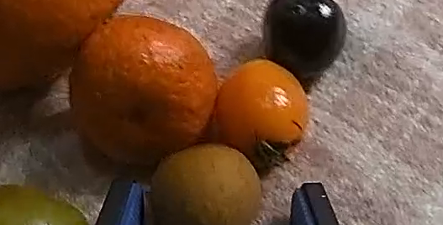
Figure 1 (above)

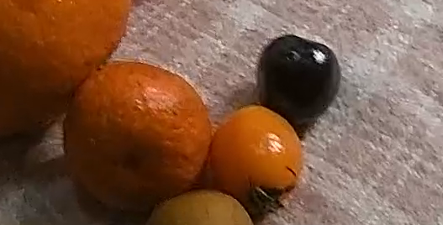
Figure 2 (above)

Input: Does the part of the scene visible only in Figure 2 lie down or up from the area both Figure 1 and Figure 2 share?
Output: Up.
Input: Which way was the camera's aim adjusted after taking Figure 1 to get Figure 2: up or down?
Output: Up.
